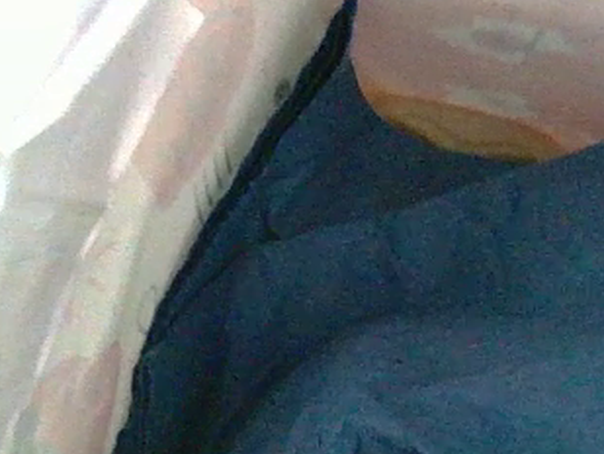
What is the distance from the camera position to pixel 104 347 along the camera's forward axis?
152 millimetres

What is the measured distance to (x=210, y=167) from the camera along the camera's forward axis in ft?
0.557

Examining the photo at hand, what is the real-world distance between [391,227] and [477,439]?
0.183 feet

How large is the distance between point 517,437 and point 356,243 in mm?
60

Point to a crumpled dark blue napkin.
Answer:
(481,343)

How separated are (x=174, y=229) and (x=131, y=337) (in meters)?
0.025

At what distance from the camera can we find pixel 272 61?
0.179 metres

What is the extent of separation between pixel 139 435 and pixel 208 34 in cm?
8.6

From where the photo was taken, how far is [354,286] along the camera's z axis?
0.582ft

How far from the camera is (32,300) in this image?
11.7 cm

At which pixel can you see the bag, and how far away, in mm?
(92,186), 120 mm

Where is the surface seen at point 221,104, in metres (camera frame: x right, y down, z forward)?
(-0.016, -0.025, 0.160)

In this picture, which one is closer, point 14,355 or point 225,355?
point 14,355

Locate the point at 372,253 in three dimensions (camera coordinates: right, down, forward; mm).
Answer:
(16, 6, 177)

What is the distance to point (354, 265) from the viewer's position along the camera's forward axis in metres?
0.177

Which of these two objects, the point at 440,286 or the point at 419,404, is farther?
the point at 440,286

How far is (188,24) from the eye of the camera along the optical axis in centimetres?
12.9

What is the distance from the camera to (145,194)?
0.142 meters

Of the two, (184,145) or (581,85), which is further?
(581,85)
